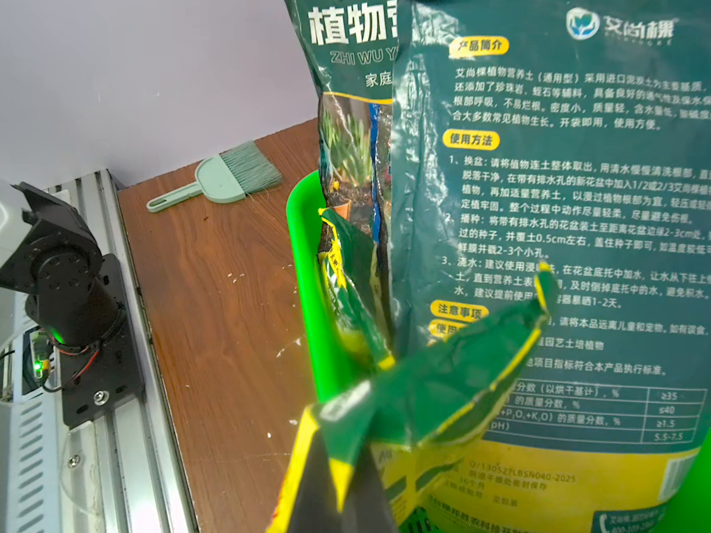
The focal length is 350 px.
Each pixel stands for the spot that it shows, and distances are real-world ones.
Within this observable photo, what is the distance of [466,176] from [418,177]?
0.082 feet

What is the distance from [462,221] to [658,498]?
0.196 meters

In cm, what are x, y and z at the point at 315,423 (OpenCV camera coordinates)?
(-1.0, 3.3, 8.0)

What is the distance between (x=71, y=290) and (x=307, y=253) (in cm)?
21.6

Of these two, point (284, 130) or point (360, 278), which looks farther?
point (284, 130)

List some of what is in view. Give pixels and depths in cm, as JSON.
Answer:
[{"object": "green basket", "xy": [302, 241], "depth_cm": 31.0}]

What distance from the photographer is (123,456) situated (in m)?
0.297

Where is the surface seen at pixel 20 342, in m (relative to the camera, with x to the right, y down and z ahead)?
(-0.371, 0.078, 0.346)

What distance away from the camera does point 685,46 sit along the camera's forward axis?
0.650 ft

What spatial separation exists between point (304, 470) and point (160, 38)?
607 millimetres

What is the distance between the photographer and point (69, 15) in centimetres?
40.3

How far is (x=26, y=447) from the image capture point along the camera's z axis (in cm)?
29.3

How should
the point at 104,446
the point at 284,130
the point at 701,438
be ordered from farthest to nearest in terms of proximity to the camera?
1. the point at 284,130
2. the point at 104,446
3. the point at 701,438

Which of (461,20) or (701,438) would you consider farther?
(701,438)

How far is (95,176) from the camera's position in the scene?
53.1 centimetres

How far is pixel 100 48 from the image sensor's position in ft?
1.448

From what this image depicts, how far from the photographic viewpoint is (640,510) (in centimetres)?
23.1

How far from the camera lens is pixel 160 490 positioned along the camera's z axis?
0.938 feet
